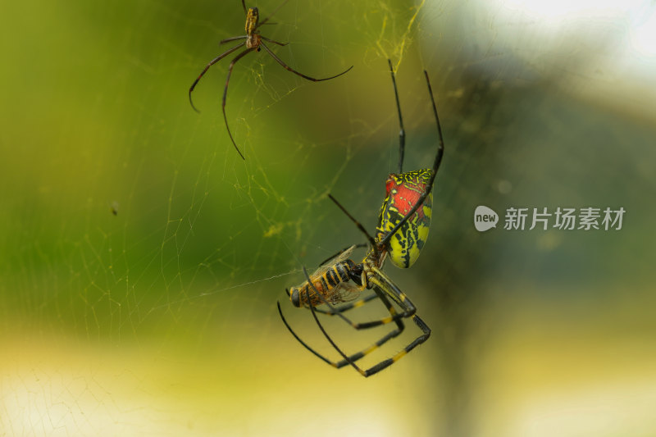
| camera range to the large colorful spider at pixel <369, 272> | 12.1 cm |
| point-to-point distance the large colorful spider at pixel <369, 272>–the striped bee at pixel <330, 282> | 1.1 cm |
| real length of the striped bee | 1.5 cm |
